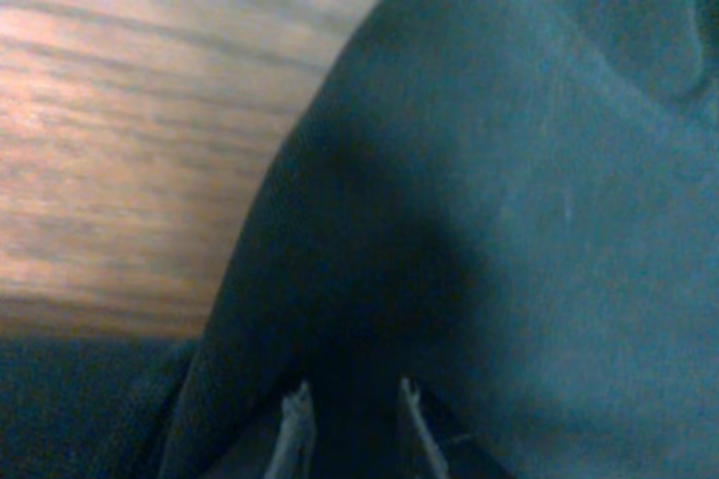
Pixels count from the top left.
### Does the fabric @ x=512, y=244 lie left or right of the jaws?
right

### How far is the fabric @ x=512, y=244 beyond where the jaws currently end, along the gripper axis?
about 44 mm

